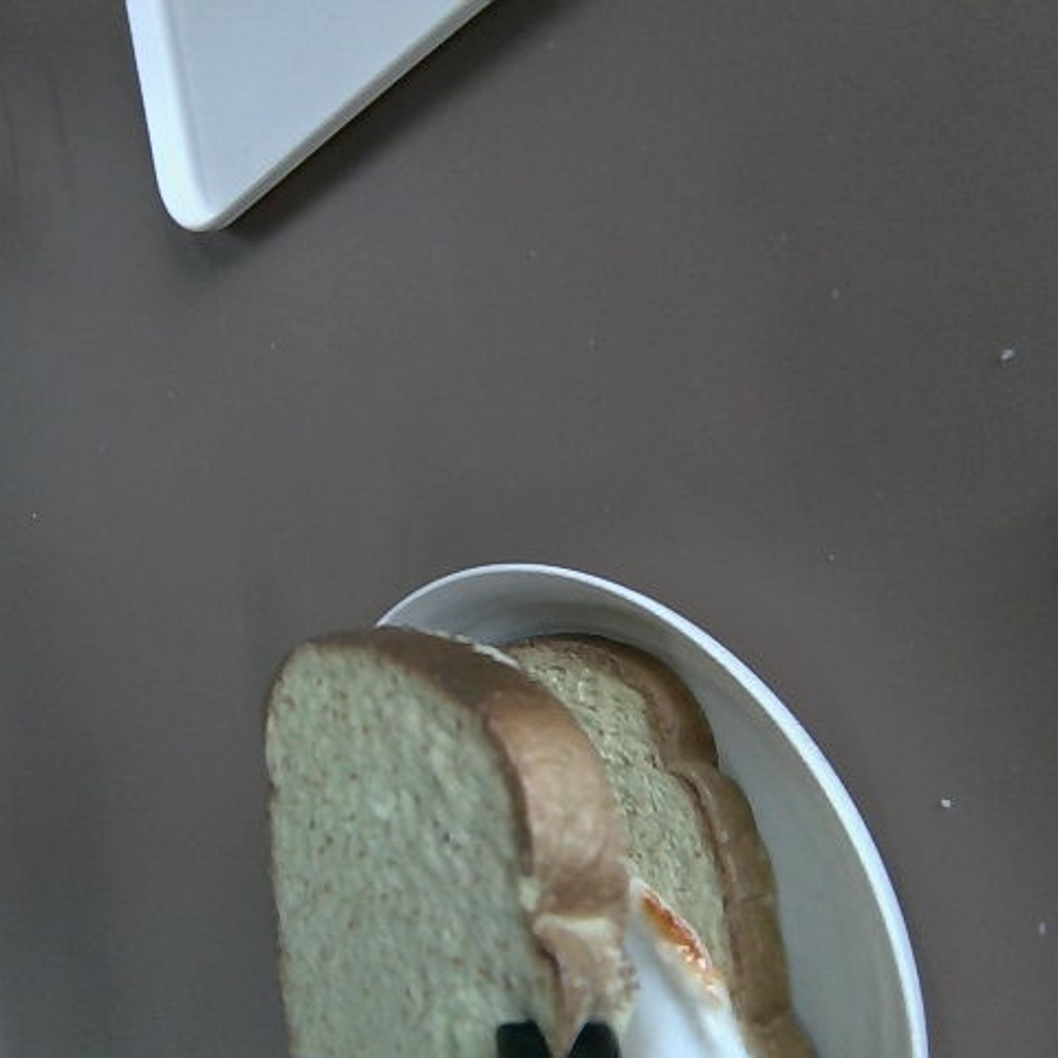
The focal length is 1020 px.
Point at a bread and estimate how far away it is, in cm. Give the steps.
Position in the image: (693, 836)
Edges: (579, 637), (791, 1001)
Span in pixels = √((791 − 579)² + (1001 − 637)²) = 421 px
True span ≈ 9.8 cm
Depth = focal length × true span ÷ span in pixels = 1020 × 9.8 ÷ 421 = 23.7 cm
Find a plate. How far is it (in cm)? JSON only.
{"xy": [858, 1003], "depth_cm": 22.3}
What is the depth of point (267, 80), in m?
0.37
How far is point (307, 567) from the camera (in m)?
0.38
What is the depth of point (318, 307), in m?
0.36
